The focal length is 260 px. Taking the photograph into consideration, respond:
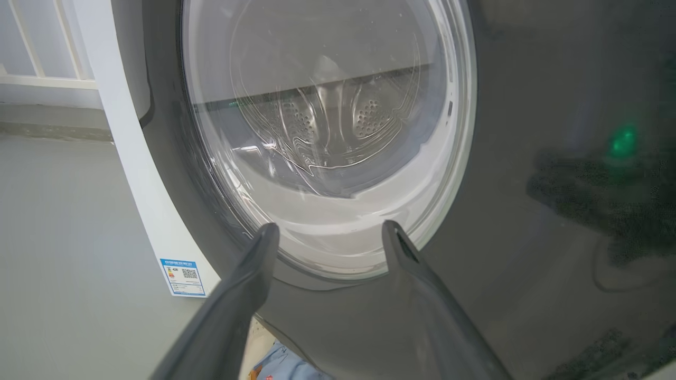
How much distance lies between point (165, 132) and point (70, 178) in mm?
896

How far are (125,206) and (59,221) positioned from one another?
0.522 ft

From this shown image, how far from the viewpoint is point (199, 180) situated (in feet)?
1.107

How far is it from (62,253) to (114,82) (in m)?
0.575

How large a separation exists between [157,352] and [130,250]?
0.987 feet

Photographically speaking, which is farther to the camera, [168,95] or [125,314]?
[125,314]

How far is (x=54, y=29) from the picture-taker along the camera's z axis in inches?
37.47

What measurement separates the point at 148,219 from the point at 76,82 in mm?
1189

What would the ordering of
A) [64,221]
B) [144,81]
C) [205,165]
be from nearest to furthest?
[144,81]
[205,165]
[64,221]

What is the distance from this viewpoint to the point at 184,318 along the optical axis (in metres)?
0.514

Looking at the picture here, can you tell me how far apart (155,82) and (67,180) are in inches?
35.89

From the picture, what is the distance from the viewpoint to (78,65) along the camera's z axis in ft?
3.412

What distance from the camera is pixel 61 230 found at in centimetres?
66.2

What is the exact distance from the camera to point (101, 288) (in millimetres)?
541

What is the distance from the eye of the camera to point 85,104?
1.180 meters

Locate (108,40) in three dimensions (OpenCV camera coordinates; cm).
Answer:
(-26.4, -16.6, 28.5)

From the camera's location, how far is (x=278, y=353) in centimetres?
41.0

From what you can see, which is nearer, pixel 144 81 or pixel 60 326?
pixel 144 81

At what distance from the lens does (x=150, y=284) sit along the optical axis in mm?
565

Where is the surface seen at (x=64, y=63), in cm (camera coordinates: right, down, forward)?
(-115.2, -51.2, 103.0)

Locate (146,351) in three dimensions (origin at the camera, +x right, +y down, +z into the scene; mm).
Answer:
(-343, 300, 450)

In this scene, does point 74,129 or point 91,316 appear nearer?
point 91,316

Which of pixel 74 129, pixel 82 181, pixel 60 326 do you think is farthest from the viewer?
pixel 74 129
